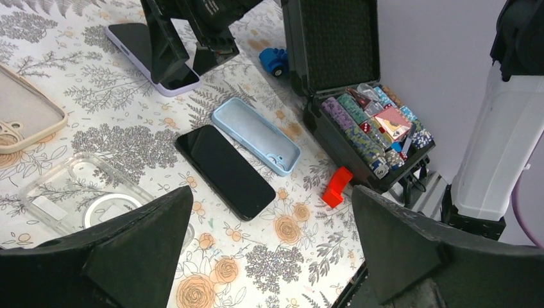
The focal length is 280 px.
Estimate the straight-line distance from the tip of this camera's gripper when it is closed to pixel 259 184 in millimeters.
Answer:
241

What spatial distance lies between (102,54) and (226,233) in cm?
31.0

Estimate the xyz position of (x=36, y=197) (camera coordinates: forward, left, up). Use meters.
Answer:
(0.257, 0.222, -0.038)

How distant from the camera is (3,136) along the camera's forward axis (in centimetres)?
27.1

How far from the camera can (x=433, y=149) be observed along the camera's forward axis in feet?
2.322

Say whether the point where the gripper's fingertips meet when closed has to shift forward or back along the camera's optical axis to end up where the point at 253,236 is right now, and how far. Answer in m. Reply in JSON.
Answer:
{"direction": "forward", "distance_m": 0.199}

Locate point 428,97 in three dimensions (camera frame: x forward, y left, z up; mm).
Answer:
(680, -385, 148)

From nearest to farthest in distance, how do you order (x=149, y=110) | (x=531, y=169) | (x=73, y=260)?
1. (x=73, y=260)
2. (x=149, y=110)
3. (x=531, y=169)

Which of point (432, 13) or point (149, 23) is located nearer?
point (149, 23)

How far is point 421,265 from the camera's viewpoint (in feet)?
0.255

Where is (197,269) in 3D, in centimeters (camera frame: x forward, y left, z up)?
(29.1, 8.1, -12.0)

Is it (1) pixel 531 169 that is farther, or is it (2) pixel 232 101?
(1) pixel 531 169

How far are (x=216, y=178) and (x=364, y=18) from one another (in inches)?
21.87

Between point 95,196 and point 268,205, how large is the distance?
20.8 cm

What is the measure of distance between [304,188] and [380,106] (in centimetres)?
30.0

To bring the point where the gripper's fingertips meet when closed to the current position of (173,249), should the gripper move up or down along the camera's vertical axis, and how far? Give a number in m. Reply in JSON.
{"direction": "down", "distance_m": 0.023}

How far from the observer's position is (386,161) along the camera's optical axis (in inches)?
19.92

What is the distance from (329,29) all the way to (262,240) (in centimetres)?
44.7

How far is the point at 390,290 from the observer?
0.324 feet

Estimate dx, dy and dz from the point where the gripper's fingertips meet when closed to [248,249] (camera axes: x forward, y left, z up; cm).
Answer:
(18.4, 2.8, -9.4)

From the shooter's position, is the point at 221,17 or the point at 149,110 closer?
the point at 221,17

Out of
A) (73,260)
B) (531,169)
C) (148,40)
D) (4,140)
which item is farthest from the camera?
(531,169)

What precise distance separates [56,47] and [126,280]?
41.1 cm

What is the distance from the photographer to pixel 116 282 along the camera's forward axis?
8.0 cm

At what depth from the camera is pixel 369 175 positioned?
1.530ft

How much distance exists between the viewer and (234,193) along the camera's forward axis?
360mm

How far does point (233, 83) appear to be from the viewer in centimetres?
50.5
